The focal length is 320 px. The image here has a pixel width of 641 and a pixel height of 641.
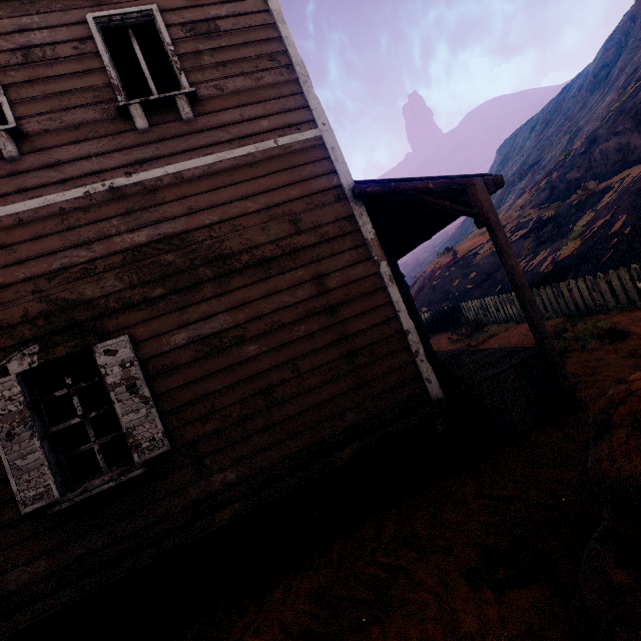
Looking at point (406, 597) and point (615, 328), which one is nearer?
point (406, 597)

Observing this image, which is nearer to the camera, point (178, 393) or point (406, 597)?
point (406, 597)

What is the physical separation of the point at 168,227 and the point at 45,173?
1462 millimetres

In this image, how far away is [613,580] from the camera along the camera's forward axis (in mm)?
1768

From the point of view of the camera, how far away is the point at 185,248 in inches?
154

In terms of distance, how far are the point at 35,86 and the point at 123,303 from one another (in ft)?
9.22

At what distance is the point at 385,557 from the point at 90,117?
596cm

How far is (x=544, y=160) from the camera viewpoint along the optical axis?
30.4m

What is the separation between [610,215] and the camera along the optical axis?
11.8 metres

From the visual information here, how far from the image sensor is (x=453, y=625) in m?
2.39

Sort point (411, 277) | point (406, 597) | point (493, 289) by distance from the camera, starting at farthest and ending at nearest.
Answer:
point (411, 277) → point (493, 289) → point (406, 597)

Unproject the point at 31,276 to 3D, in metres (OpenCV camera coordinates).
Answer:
(-3.19, -0.48, 3.54)

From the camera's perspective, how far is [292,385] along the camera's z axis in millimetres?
3959

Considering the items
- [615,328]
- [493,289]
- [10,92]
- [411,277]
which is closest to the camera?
[10,92]

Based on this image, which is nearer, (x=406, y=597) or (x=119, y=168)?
(x=406, y=597)

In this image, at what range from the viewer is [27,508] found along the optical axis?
10.6 ft

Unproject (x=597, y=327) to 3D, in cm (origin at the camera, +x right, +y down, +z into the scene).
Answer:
(633, 15, 733)

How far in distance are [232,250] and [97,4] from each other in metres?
3.57

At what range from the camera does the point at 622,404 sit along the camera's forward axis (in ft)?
7.14

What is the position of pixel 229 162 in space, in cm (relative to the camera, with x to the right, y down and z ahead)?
(-117, -203, 413)

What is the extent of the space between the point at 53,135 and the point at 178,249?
194cm

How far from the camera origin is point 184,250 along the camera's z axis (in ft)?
12.8

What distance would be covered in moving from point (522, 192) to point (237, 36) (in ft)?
108
